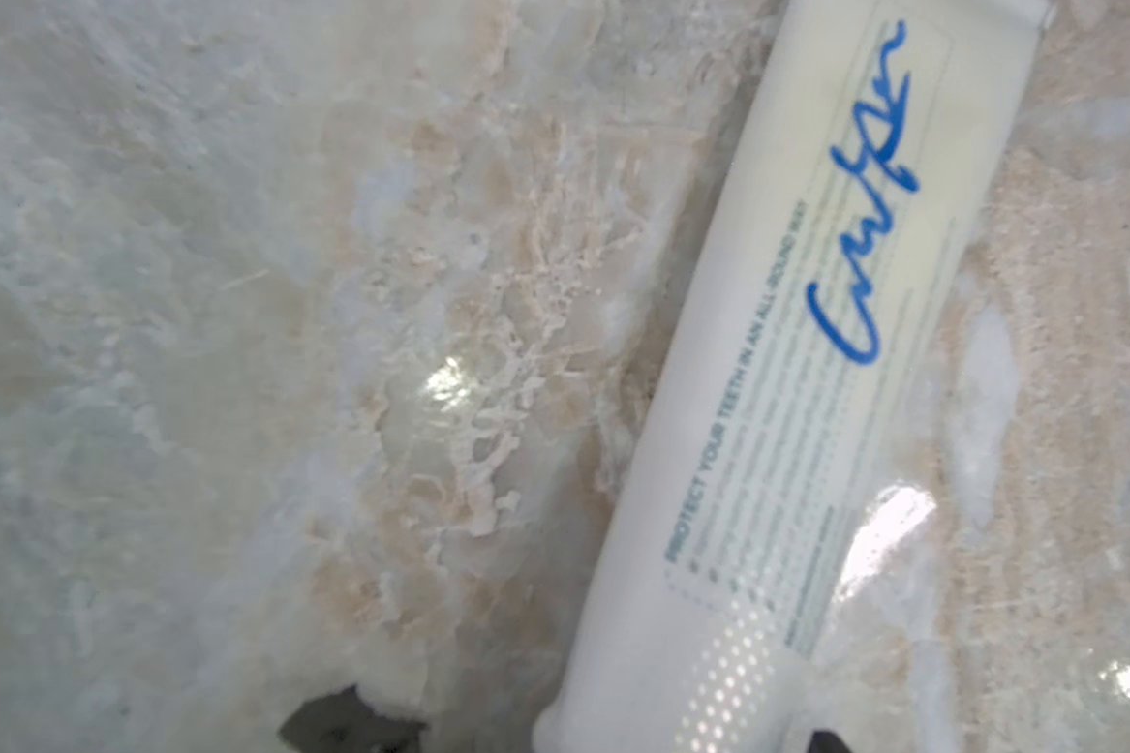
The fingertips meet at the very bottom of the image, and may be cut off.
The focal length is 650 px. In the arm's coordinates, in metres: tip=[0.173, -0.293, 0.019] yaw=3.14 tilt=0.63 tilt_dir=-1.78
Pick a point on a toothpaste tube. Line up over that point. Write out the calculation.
Toothpaste tube: at (797, 361)
Where the gripper would land: (622, 748)
Offset right in the picture ~ 0.026 m
Offset up in the picture ~ 0.053 m
Picture right, in the arm's axes = (cos(yaw), sin(yaw)) = (cos(3.14), sin(3.14)) = (-1.000, 0.002)
Picture up, in the arm's axes = (-sin(yaw), cos(yaw)) = (-0.002, -1.000)
Move = offset right * picture right + offset up * picture up = 0.026 * (-1.000, 0.002) + 0.053 * (-0.002, -1.000) = (-0.026, -0.053) m
New position = tip + move = (0.173, -0.293) + (-0.026, -0.053) = (0.147, -0.346) m
Length of the move = sqrt((-0.026)**2 + (-0.053)**2) = 0.059 m
Lined up already (within 0.02 m)? 0.059 >= 0.02, so no
